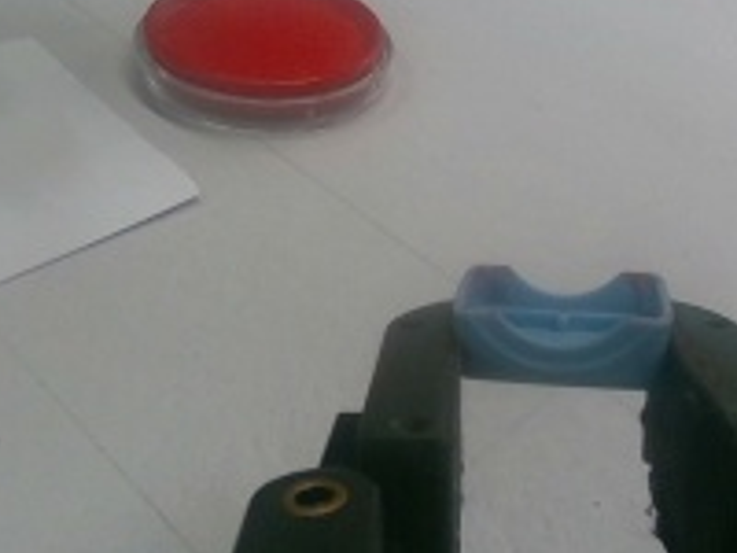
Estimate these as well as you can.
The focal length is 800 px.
- point 211,444 camera range: 6.7 in
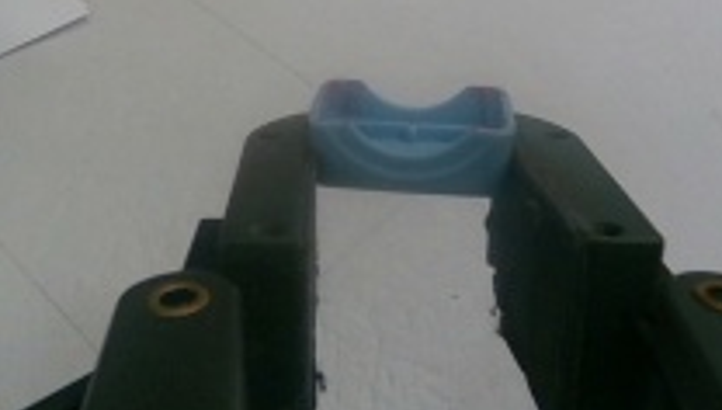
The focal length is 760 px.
- point 112,112 camera range: 7.7 in
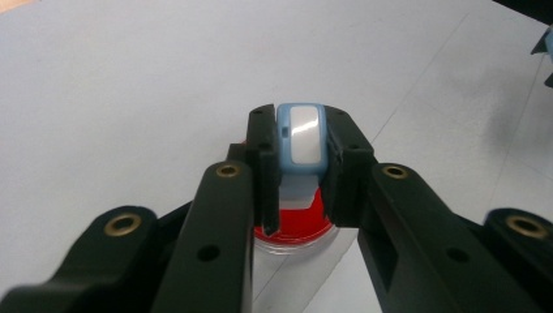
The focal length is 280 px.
- point 394,54 camera range: 10.8 in
